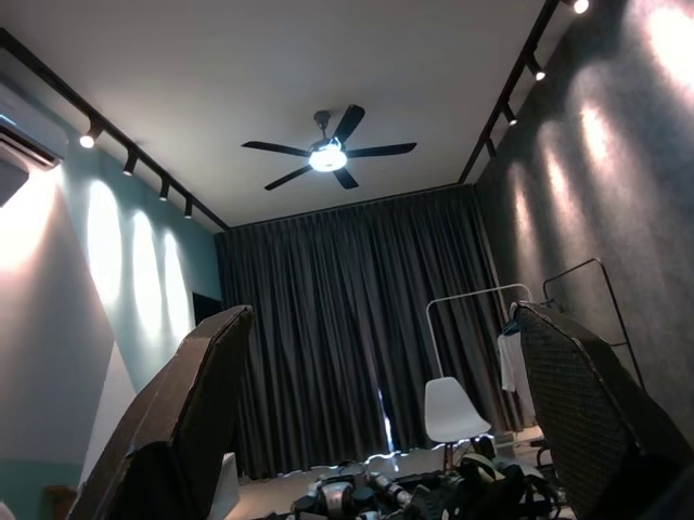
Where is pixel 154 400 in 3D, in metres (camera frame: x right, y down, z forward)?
(-0.034, 0.025, 0.075)

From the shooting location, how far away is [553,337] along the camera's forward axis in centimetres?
9.0

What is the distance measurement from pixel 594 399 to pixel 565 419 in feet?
0.042

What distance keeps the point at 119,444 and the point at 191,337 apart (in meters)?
0.031

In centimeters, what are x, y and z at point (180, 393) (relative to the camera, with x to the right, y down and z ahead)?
(-2.9, 2.4, 7.5)

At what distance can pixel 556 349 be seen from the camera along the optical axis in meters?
0.090

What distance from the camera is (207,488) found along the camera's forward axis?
0.079 m

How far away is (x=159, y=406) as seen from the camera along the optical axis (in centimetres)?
7.3

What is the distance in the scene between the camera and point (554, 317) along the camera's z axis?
93mm

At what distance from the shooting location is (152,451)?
0.067m

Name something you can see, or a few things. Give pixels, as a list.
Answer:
- ceiling fan (326,151)

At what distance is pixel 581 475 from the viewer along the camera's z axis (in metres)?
0.081

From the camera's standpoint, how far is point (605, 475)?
0.073 m
